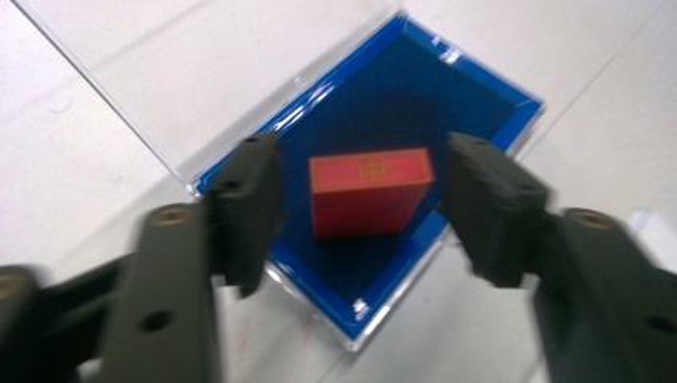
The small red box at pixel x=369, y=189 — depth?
0.095 m.
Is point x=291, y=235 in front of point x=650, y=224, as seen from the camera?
Yes.
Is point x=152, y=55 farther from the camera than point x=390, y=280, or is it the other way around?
Point x=152, y=55.
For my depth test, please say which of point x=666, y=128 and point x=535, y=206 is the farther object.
Point x=666, y=128.
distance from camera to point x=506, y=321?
0.131 m.
